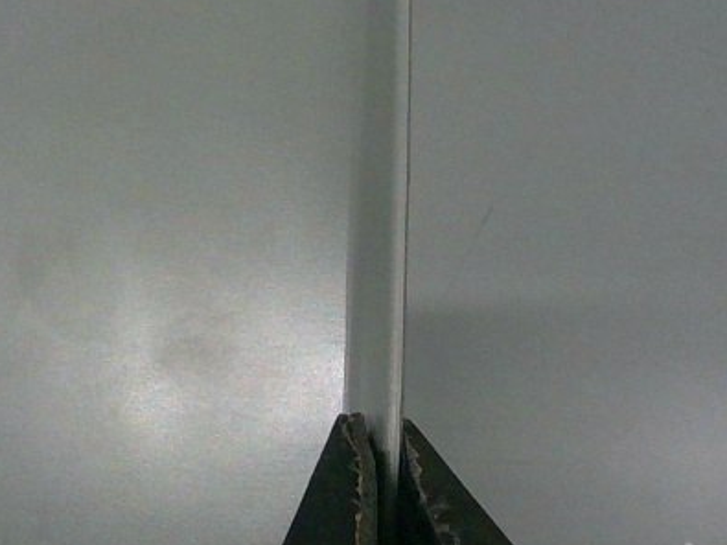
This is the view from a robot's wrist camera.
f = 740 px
The camera sees the point at (x=43, y=225) at a depth of 12 centimeters.
The camera sees the point at (x=8, y=0) at a depth of 13 centimeters.
The camera sees the point at (x=267, y=354) at a depth of 11 centimeters.
The camera sees the point at (x=236, y=225) at a depth of 12 centimeters.
The camera sees the point at (x=212, y=402) at a depth of 11 centimeters.
The camera sees the point at (x=137, y=94) at a depth of 13 centimeters.
Measured from the camera, the point at (x=348, y=186) is 12 centimeters away.
A straight line from the point at (x=137, y=94) to the point at (x=236, y=225) would be 3 centimeters long.
